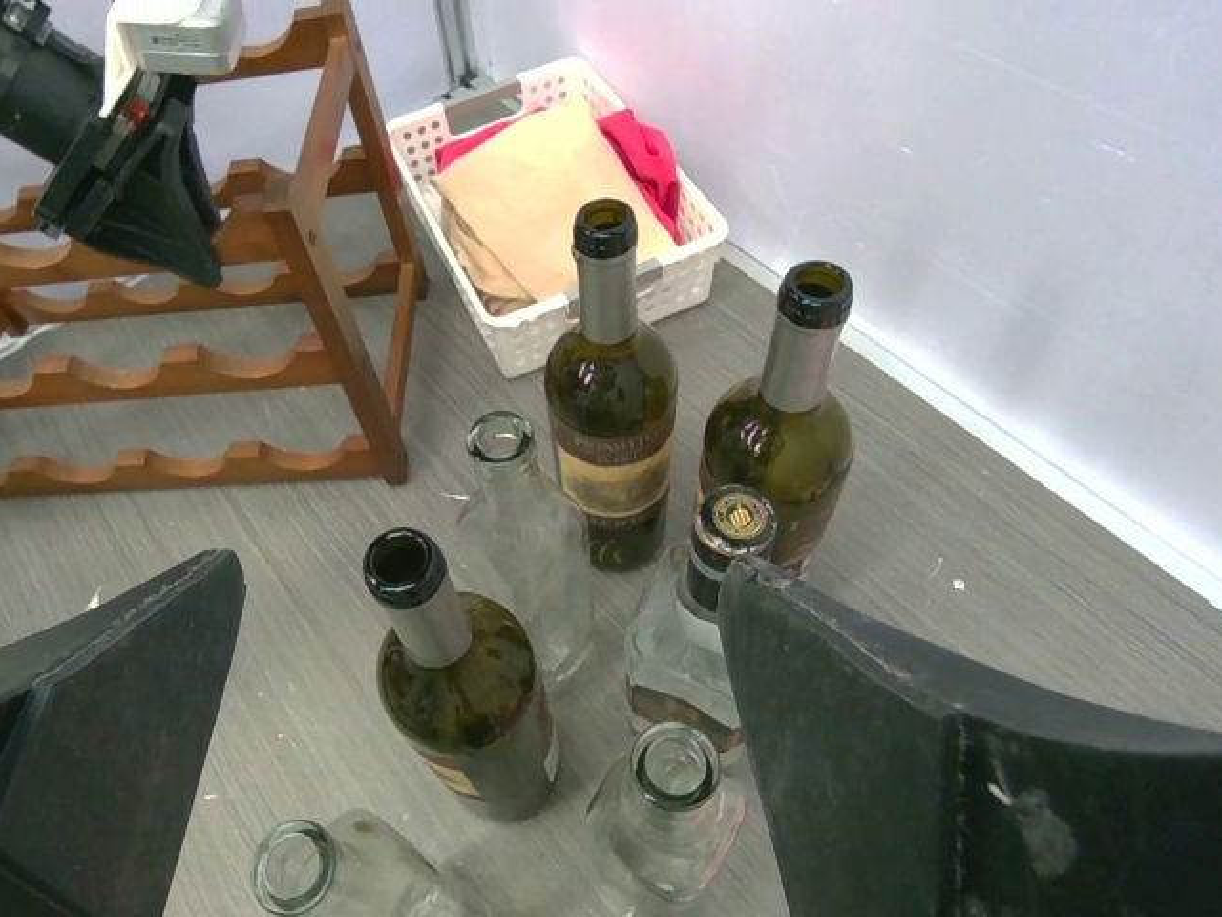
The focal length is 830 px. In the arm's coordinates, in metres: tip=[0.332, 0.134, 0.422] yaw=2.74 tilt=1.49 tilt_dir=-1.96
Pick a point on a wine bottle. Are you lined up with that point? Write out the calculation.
Wine bottle: at (610, 363)
Going straight down, the gripper lands at: (552, 900)
Offset right in the image ≈ 0.048 m
Offset up in the image ≈ 0.222 m
Image right, in the arm's axes = (cos(yaw), sin(yaw)) = (cos(2.74), sin(2.74)) = (-0.920, 0.391)
Image up, in the arm's axes = (-sin(yaw), cos(yaw)) = (-0.391, -0.920)
Move = offset right · image right + offset up · image up = 0.048 · (-0.920, 0.391) + 0.222 · (-0.391, -0.920) = (-0.131, -0.185) m
New position = tip + move = (0.332, 0.134) + (-0.131, -0.185) = (0.201, -0.051) m
Length of the move = √((-0.131)² + (-0.185)²) = 0.227 m
Lined up (within 0.02 m)? 0.227 ≥ 0.02, so no
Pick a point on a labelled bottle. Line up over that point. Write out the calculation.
Labelled bottle: at (457, 669)
Going straight down, the gripper lands at: (552, 900)
Offset right in the image ≈ -0.030 m
Offset up in the image ≈ 0.061 m
Image right, in the arm's axes = (cos(yaw), sin(yaw)) = (cos(2.74), sin(2.74)) = (-0.920, 0.391)
Image up, in the arm's axes = (-sin(yaw), cos(yaw)) = (-0.391, -0.920)
Move = offset right · image right + offset up · image up = -0.030 · (-0.920, 0.391) + 0.061 · (-0.391, -0.920) = (0.004, -0.068) m
New position = tip + move = (0.332, 0.134) + (0.004, -0.068) = (0.336, 0.066) m
Length of the move = √(0.004² + (-0.068)²) = 0.068 m
Already lined up (within 0.02 m)? 0.068 ≥ 0.02, so no
